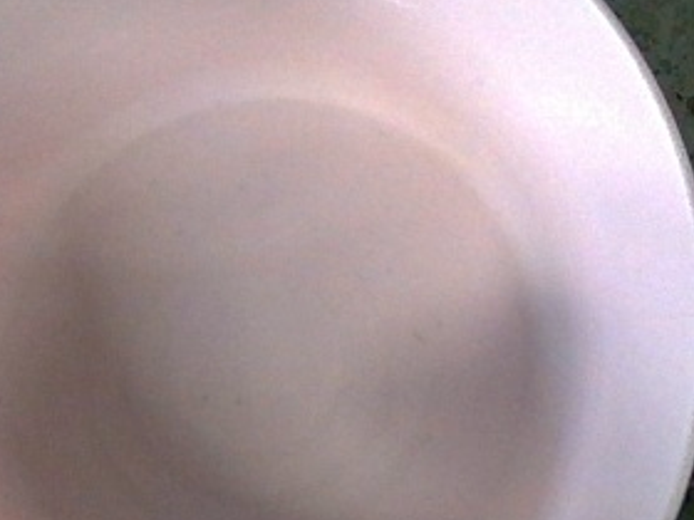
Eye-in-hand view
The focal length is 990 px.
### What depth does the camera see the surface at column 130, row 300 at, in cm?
15.7

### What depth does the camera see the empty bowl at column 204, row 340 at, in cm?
15.3

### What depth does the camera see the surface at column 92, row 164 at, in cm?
16.0

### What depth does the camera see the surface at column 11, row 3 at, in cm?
13.6

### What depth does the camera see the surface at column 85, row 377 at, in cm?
15.4

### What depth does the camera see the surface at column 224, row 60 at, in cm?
15.4

